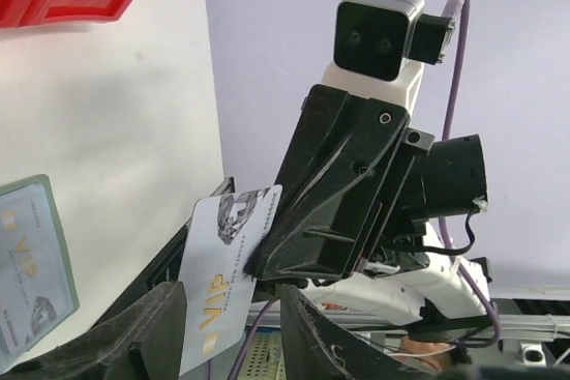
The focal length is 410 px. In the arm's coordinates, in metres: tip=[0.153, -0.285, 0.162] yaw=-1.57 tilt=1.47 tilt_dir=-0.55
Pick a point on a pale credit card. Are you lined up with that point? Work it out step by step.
Pale credit card: pixel (231, 224)
Going straight down, the gripper lands at: (198, 288)
Gap right in the image ~ 0.000 m
Gap up in the image ~ 0.024 m
Image right, in the arm's axes = (cos(yaw), sin(yaw)) = (cos(-1.57), sin(-1.57)) = (0.001, -1.000)
Image up, in the arm's axes = (-sin(yaw), cos(yaw)) = (1.000, 0.001)
Move = gap right * image right + gap up * image up = 0.000 * (0.001, -1.000) + 0.024 * (1.000, 0.001) = (0.024, 0.000) m
Goal = tip + move = (0.153, -0.285) + (0.024, 0.000) = (0.177, -0.285) m
Length of the move = sqrt(0.024**2 + 0.000**2) = 0.024 m
Lined up (within 0.02 m)? 0.024 >= 0.02, so no
